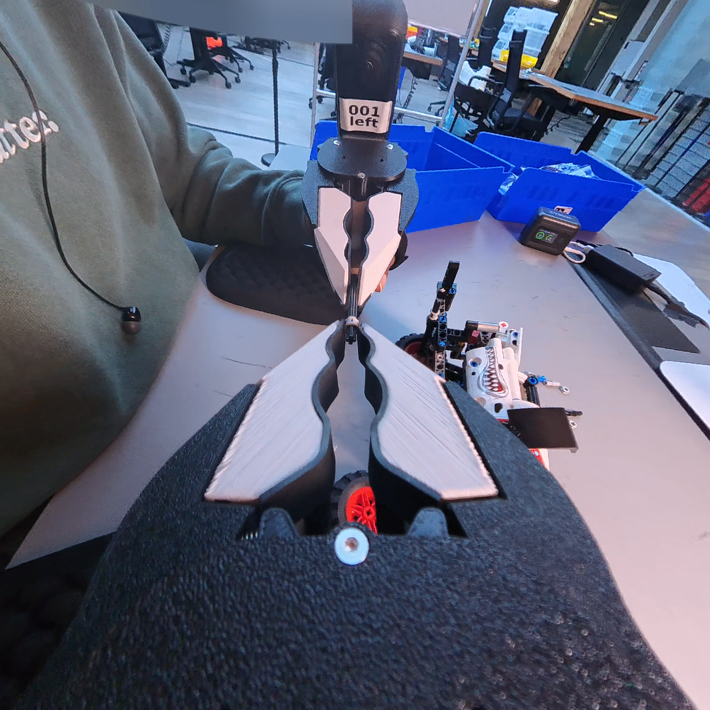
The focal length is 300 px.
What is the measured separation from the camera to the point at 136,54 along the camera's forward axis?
28.1 centimetres

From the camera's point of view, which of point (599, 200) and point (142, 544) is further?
point (599, 200)

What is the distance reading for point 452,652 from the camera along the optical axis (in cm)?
4.1

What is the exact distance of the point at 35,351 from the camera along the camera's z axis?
17.0cm

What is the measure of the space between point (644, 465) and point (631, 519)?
6.8 cm

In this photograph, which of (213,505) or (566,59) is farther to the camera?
(566,59)

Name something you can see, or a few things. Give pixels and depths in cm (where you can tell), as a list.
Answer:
- sweatshirt (96,230): 21.6 cm
- grey bench (576,307): 44.9 cm
- black earbud cable (50,215)

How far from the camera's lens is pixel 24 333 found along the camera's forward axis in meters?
0.165

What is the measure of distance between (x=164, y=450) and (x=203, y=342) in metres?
0.108

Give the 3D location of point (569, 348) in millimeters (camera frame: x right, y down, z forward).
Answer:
(276, -9, 383)

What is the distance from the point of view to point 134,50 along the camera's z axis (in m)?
0.280

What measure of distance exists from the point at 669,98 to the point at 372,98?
638.0cm

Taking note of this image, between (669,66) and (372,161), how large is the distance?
6615 mm

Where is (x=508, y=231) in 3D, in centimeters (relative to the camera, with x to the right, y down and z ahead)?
(30.4, -24.5, 59.1)

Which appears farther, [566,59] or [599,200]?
[566,59]

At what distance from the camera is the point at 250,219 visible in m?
0.350

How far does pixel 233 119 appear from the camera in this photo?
9.698 feet

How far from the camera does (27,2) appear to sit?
192 millimetres
